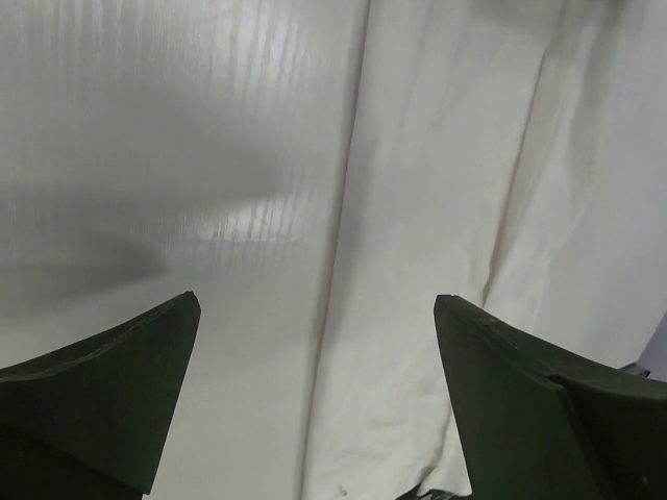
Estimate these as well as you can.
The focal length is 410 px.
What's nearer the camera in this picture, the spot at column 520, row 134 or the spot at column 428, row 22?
spot at column 428, row 22
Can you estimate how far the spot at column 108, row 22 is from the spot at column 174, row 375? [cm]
10.7
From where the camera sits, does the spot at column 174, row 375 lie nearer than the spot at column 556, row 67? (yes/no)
yes
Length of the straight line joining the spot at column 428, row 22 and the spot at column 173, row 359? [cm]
16.9
